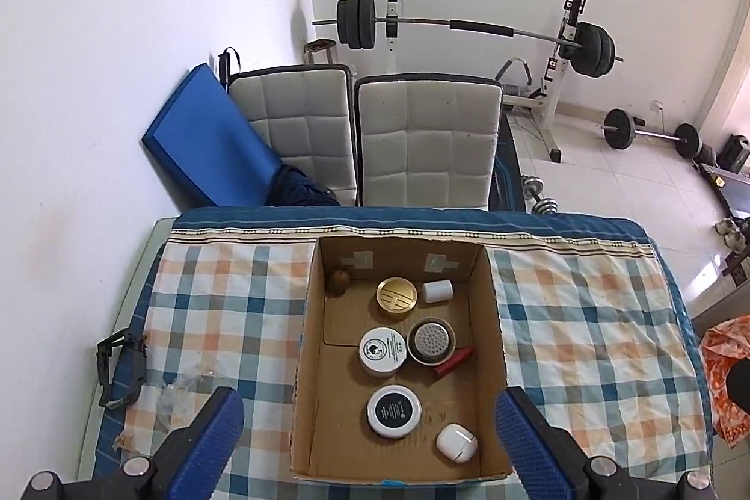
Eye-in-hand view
Prompt: From the viewpoint of someone facing the lens, which side is the brown ball on when compared to the black clip, left or right?
Options: left | right
Response: left

Prompt: From this camera angle, which side of the black clip should you avoid searching to find the white cylinder located at column 438, row 291: right or left?
Options: left | right
Response: left

Prompt: Which of the black clip or the white cylinder located at column 438, row 291 has the larger y coordinate if y increases upward in the image?
Options: the white cylinder | the black clip
Response: the white cylinder

